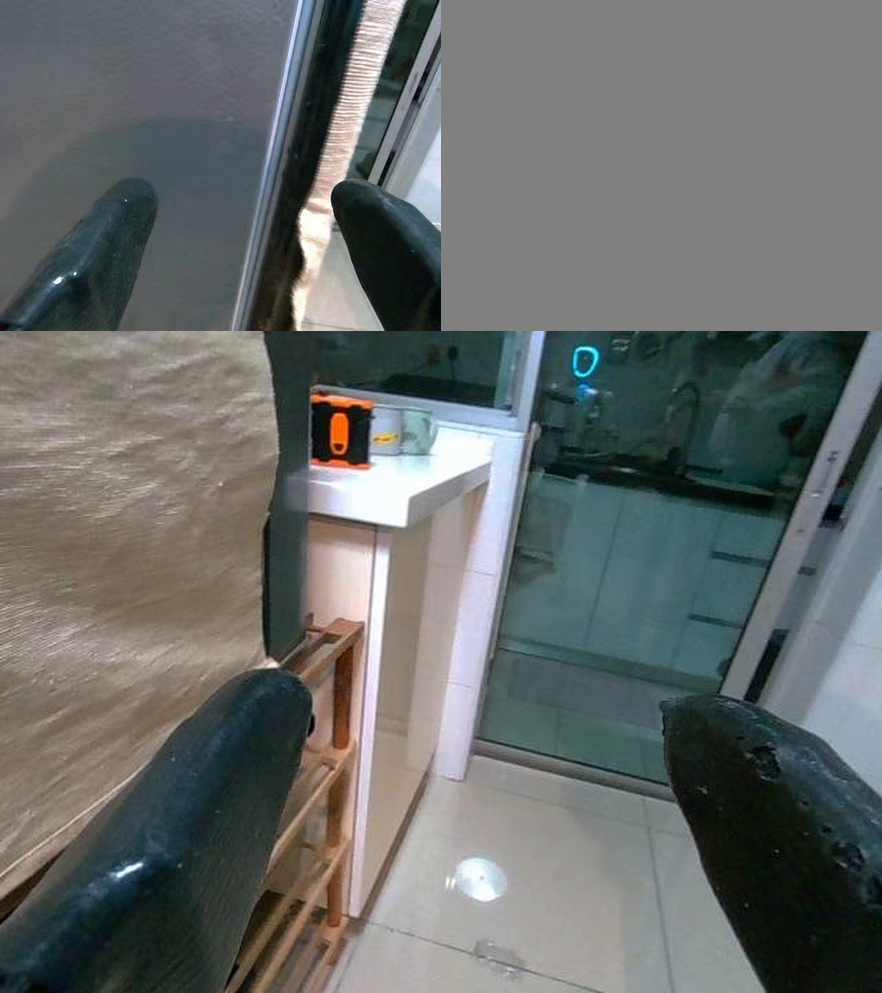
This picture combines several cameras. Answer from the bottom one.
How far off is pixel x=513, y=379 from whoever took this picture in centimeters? about 103.0 cm
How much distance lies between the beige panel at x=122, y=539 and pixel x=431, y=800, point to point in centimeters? about 101.0 cm
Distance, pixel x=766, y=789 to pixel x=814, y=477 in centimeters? about 120.0 cm
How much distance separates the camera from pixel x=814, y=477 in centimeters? about 102.2 cm
